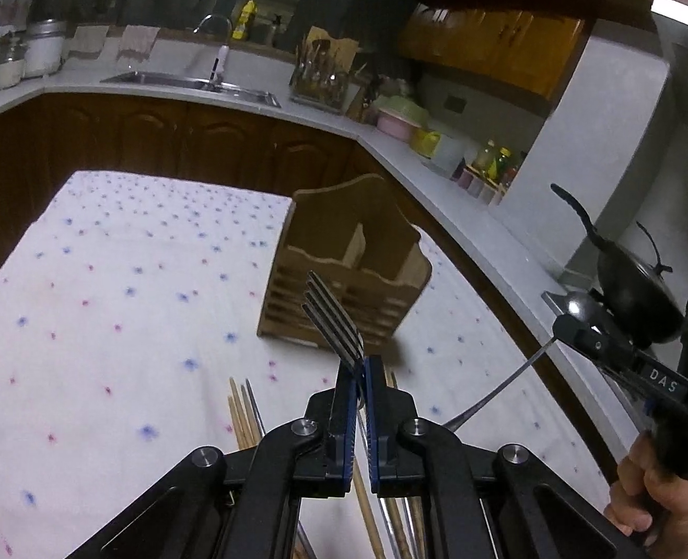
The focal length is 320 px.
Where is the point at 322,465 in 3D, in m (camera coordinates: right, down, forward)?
(-0.006, 0.050, 0.076)

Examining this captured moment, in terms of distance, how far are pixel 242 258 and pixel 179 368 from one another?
199 mm

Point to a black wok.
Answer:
[634, 295]

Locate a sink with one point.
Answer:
(190, 81)

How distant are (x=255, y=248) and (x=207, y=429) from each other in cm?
28.2

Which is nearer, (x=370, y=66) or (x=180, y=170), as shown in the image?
(x=180, y=170)

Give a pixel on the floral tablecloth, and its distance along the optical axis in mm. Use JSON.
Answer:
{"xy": [112, 306], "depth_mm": 278}

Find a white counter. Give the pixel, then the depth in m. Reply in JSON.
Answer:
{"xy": [482, 248], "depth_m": 0.688}

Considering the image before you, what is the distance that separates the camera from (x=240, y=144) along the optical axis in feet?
3.83

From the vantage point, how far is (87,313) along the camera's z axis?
0.26 metres

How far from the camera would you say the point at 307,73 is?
4.399ft

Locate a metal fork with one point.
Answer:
(334,319)

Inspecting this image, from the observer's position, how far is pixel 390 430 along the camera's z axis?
8.7 centimetres

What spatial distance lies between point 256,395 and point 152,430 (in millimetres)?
104

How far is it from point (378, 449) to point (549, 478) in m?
0.05

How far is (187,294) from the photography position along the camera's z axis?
0.34 meters

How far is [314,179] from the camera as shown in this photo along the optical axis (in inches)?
53.96

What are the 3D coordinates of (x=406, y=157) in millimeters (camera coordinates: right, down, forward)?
(252, -502, 1242)

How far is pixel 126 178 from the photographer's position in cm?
47.0

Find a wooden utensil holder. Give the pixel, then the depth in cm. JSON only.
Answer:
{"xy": [344, 275], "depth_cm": 29.4}

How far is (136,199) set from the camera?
0.44m

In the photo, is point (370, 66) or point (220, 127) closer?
point (220, 127)
